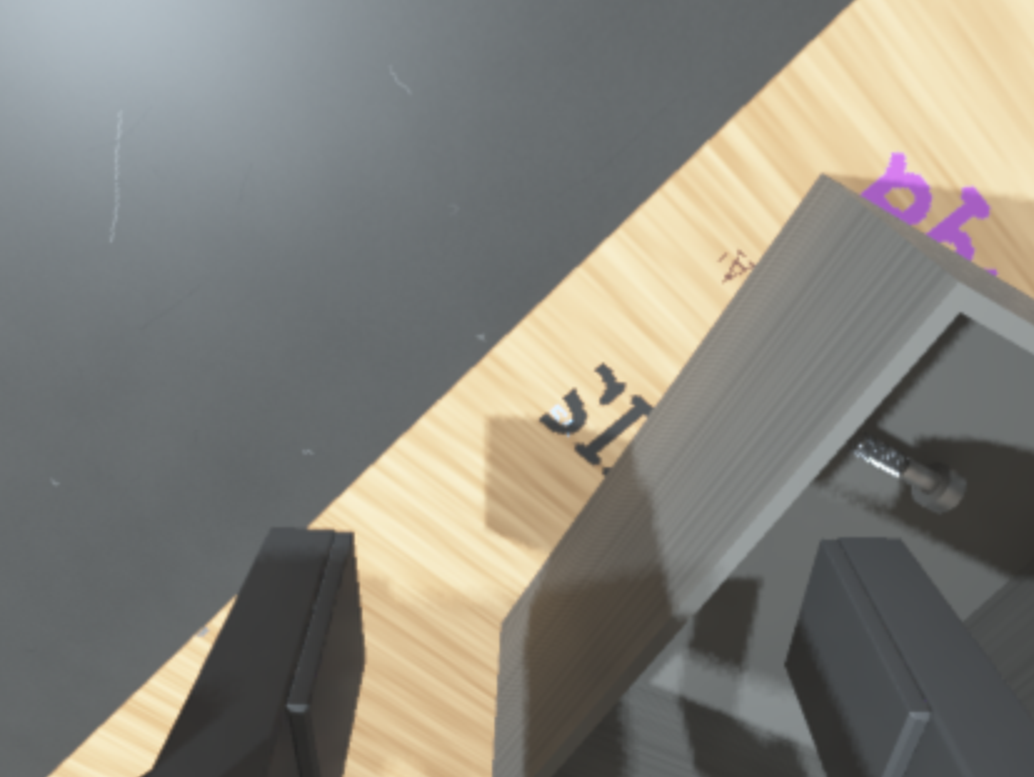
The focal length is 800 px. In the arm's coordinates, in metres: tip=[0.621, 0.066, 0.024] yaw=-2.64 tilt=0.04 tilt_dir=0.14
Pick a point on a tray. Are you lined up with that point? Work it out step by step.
Tray: pixel (728, 465)
Going straight down, the gripper lands at: (571, 441)
Offset right in the image ~ 0.018 m
Offset up in the image ~ 0.016 m, after correcting for the viewing angle (in raw pixels, the point is below the landing spot)
Image right, in the arm's axes = (cos(yaw), sin(yaw)) = (cos(-2.64), sin(-2.64)) = (-0.877, -0.481)
Image up, in the arm's axes = (-sin(yaw), cos(yaw)) = (0.481, -0.877)
Move = offset right * image right + offset up * image up = 0.018 * (-0.877, -0.481) + 0.016 * (0.481, -0.877) = (-0.008, -0.023) m
Goal = tip + move = (0.621, 0.066) + (-0.008, -0.023) = (0.613, 0.043) m
Length of the move = sqrt((-0.008)**2 + (-0.023)**2) = 0.024 m
Lined up (within 0.02 m)? 0.024 >= 0.02, so no
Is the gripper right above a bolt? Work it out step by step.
Bolt: pixel (927, 480)
Going straight down, the gripper lands at: (571, 441)
Offset right in the image ~ 0.057 m
Offset up in the image ~ 0.000 m
Image right, in the arm's axes = (cos(yaw), sin(yaw)) = (cos(-2.64), sin(-2.64)) = (-0.877, -0.481)
Image up, in the arm's axes = (-sin(yaw), cos(yaw)) = (0.481, -0.877)
Move = offset right * image right + offset up * image up = 0.057 * (-0.877, -0.481) + 0.000 * (0.481, -0.877) = (-0.050, -0.027) m
Goal = tip + move = (0.621, 0.066) + (-0.050, -0.027) = (0.571, 0.039) m
Length of the move = sqrt((-0.050)**2 + (-0.027)**2) = 0.057 m
Lined up (within 0.02 m)? 0.057 >= 0.02, so no
